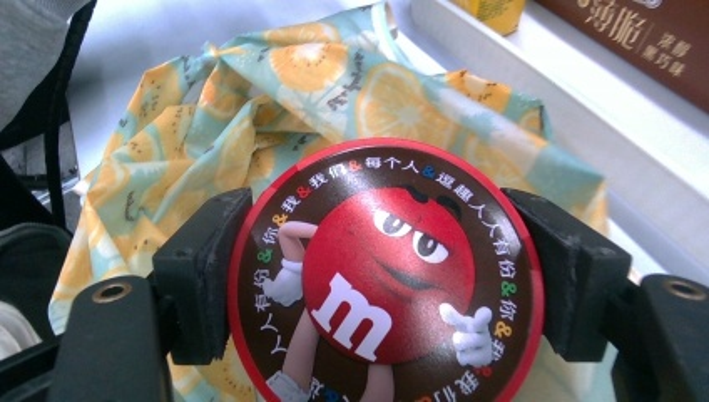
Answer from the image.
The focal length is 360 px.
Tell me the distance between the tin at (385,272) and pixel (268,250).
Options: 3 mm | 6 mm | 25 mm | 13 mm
25 mm
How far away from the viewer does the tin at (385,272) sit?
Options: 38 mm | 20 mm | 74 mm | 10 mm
74 mm
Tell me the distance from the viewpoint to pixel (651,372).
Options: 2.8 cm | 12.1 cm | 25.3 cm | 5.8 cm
5.8 cm
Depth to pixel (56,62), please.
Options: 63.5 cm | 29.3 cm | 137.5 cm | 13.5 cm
29.3 cm
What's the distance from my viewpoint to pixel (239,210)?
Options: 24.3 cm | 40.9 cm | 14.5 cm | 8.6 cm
8.6 cm
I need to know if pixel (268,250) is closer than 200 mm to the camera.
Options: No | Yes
Yes
